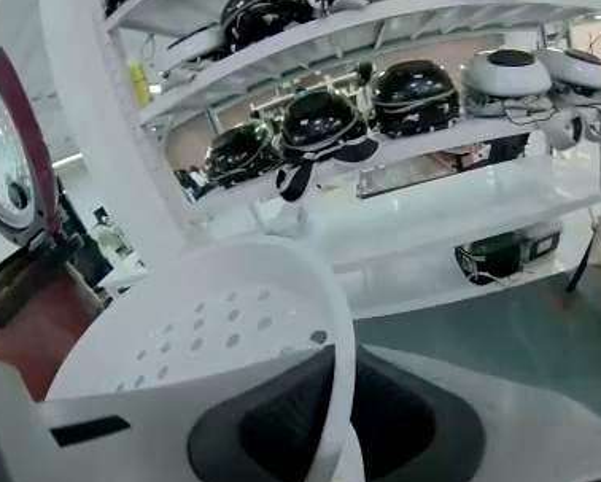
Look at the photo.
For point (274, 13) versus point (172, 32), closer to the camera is point (274, 13).
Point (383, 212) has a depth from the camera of 118.0 centimeters.
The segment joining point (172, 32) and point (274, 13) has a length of 80.7 centimeters.
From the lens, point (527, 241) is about 93.2 centimeters away.
